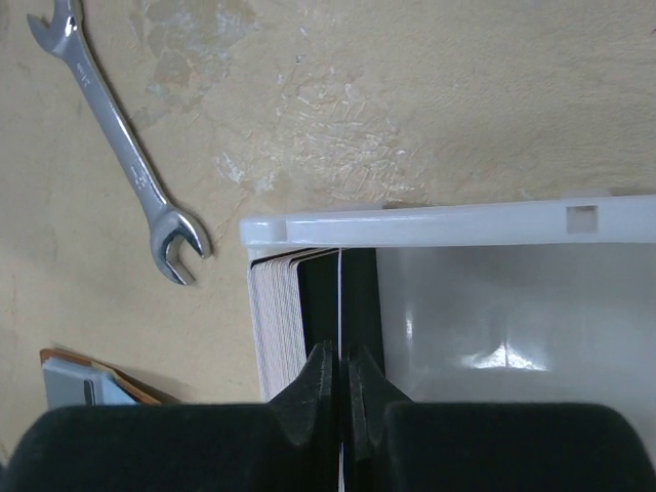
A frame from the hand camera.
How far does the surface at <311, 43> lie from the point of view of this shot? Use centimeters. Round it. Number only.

22

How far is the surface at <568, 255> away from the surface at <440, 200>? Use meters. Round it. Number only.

0.06

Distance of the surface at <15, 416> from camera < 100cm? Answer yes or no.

Yes

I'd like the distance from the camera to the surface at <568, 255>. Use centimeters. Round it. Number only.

17

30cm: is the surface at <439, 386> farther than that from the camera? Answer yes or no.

No

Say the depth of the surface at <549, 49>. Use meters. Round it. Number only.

0.17

